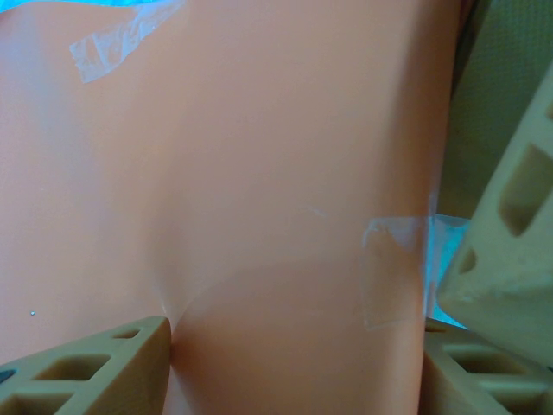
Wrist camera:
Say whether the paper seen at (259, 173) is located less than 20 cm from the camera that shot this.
Yes
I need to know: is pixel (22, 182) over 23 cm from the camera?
No
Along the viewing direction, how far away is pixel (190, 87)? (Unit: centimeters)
9.8 cm
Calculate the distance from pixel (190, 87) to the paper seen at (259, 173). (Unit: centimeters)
3.6 cm
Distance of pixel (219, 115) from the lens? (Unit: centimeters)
9.3 cm
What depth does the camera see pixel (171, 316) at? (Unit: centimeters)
9.3 cm
